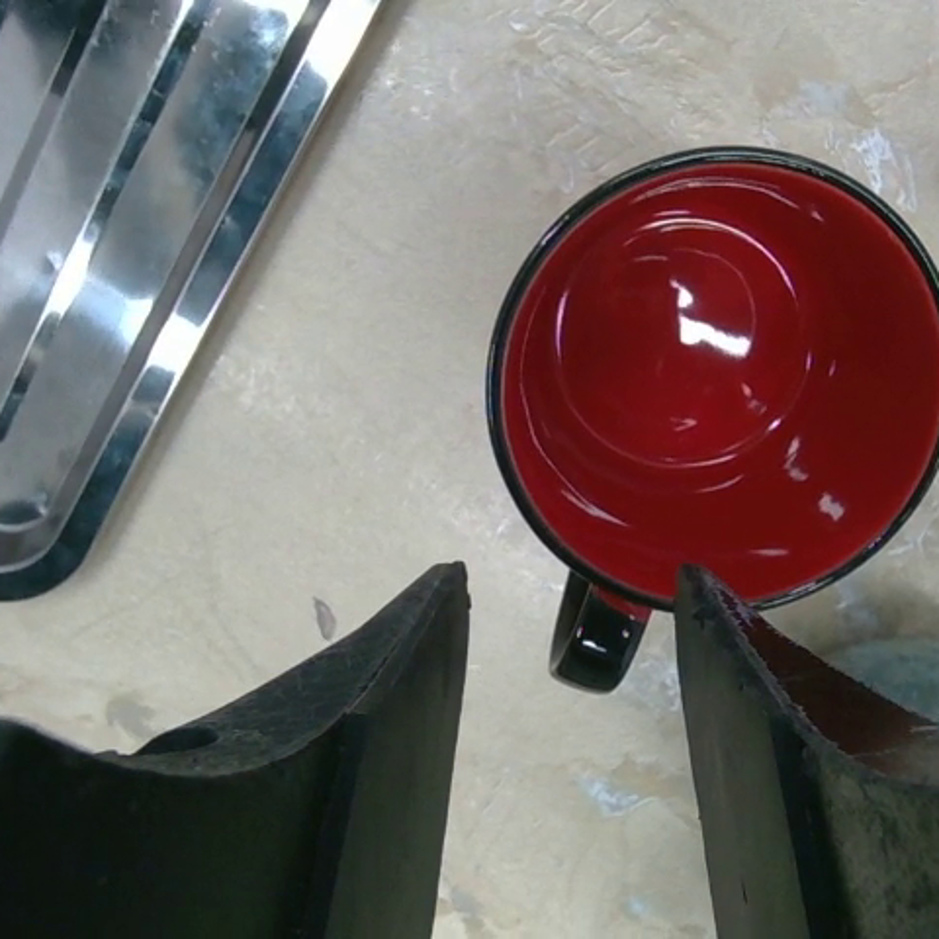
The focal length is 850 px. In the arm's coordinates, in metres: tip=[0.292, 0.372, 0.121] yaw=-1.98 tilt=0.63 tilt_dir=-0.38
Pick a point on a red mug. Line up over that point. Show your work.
Red mug: at (724, 362)
Where the gripper would land: (569, 592)
Gap right in the picture ≈ 0.039 m
Gap up in the picture ≈ 0.042 m
Picture right, in the arm's axes = (cos(yaw), sin(yaw)) = (cos(-1.98), sin(-1.98)) = (-0.398, -0.917)
Picture up, in the arm's axes = (-sin(yaw), cos(yaw)) = (0.917, -0.398)
Move = gap right × picture right + gap up × picture up = 0.039 × (-0.398, -0.917) + 0.042 × (0.917, -0.398) = (0.023, -0.052) m
Target = tip + move = (0.292, 0.372) + (0.023, -0.052) = (0.315, 0.320) m
Length of the move = √(0.023² + (-0.052)²) = 0.057 m
Lined up already (within 0.02 m)? 0.057 ≥ 0.02, so no
